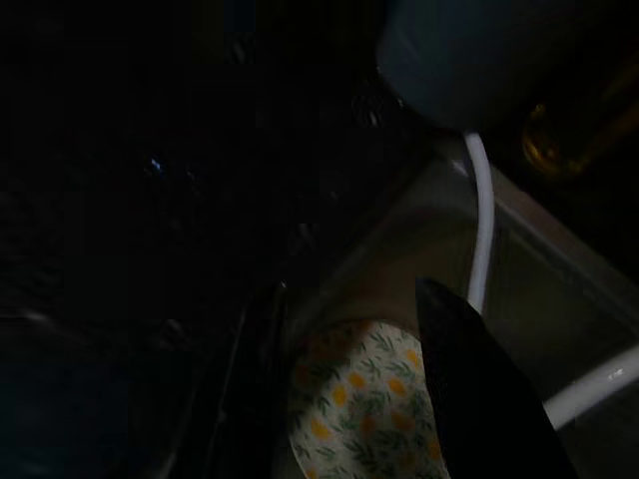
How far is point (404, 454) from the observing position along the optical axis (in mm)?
324

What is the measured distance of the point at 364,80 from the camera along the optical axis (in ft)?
0.969

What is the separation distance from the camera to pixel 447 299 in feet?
0.308

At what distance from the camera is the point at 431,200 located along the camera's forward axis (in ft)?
1.074

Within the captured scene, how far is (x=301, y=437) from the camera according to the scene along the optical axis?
31.9 centimetres

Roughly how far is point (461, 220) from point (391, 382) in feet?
0.483

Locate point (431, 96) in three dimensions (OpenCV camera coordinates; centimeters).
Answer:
(8.2, -9.7, 29.5)

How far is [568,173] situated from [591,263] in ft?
0.255

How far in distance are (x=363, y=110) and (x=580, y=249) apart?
20.8 centimetres

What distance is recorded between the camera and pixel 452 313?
0.295 ft

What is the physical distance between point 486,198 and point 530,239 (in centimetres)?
6.7

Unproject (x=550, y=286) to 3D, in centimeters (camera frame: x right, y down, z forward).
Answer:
(19.3, 4.8, 33.6)

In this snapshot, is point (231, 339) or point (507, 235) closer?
point (231, 339)

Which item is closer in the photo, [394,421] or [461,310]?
[461,310]

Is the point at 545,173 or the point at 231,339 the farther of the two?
the point at 545,173

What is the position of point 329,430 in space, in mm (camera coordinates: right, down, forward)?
(9, 163, 326)

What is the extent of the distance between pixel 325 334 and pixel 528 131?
238 mm

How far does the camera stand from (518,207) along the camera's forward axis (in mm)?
323

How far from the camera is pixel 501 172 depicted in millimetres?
325

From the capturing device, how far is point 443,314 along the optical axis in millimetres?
90
